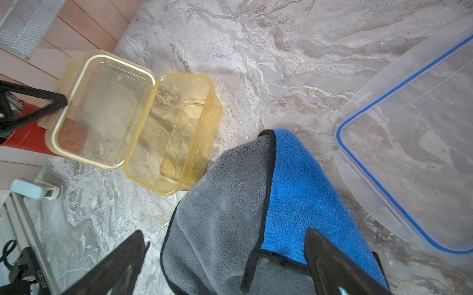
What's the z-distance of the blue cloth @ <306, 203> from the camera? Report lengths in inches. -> 6.5 in
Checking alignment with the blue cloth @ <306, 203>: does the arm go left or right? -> right
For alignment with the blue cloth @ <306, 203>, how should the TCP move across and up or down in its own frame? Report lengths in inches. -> right by 3.1 in, down by 1.4 in
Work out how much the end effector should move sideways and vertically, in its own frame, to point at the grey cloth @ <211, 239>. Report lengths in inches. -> left by 0.8 in, down by 4.0 in
